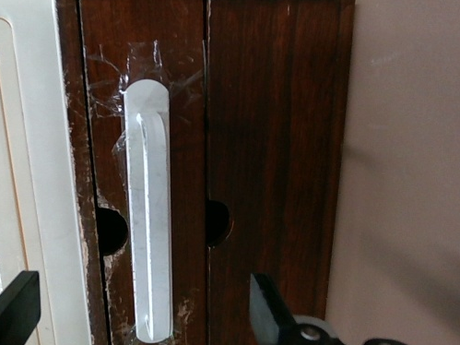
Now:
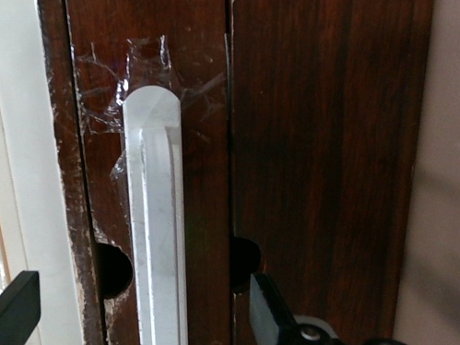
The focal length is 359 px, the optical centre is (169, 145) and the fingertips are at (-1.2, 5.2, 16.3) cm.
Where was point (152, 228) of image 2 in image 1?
[150, 188]
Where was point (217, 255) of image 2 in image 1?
[195, 216]
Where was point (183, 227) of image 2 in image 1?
[170, 192]
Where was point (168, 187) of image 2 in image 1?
[164, 157]
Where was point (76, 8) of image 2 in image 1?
[88, 17]
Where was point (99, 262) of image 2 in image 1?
[100, 224]
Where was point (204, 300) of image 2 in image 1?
[185, 253]
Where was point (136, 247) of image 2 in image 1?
[132, 210]
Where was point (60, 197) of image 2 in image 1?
[69, 170]
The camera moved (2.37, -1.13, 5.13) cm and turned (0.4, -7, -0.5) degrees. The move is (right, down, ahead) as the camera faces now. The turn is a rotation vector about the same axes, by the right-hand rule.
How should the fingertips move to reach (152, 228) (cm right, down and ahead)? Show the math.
In image 1: (150, 188)
Lens distortion: small
With the camera's turn undone = (150, 188) rotated by (-0.4, 7, 0.5) degrees = (194, 191)
Disparity in x = 194 - 152 = 42 px
Pixels from centre = 194 - 169 = 25 px
Depth = (focal length × move right - pixels from centre × move ahead) / disparity = (359 × 2.37 - 25 × 5.13) / 42 = (850.83 - 128.25) / 42 = 722.58 / 42 = 17.2 cm
Right of the camera = (x - centre x) × depth / focal length = (152 - 169) × 17.2 / 359 = -0.8 cm
Down from the camera = (y - centre y) × depth / focal length = (228 - 145) × 17.2 / 359 = 4.0 cm
Offset = (right, down, depth) - fingertips = (-0.8, 4.0, 17.2) - (-1.2, 5.2, 16.3) = (0.4, -1.2, 0.9) cm
Is that point where the fingertips would close? maybe
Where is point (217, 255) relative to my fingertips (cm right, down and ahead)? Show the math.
In image 1: (195, 216)
Lens distortion: small
With the camera's turn undone = (195, 216) rotated by (-0.4, 7, 0.5) degrees = (239, 220)
Disparity in y = 220 - 255 = -35 px
Pixels from centre = 220 - 145 = 75 px
Depth = (focal length × move down - pixels from centre × move ahead) / disparity = (359 × (-1.13) - 75 × 5.13) / (-35) = (-405.67 - 384.75) / (-35) = -790.42 / (-35) = 22.6 cm
Right of the camera = (x - centre x) × depth / focal length = (217 - 169) × 22.6 / 359 = 3.0 cm
Down from the camera = (y - centre y) × depth / focal length = (255 - 145) × 22.6 / 359 = 6.9 cm
Offset = (right, down, depth) - fingertips = (3.0, 6.9, 22.6) - (-1.2, 5.2, 16.3) = (4.2, 1.7, 6.3) cm
Is that point where the fingertips would close? no
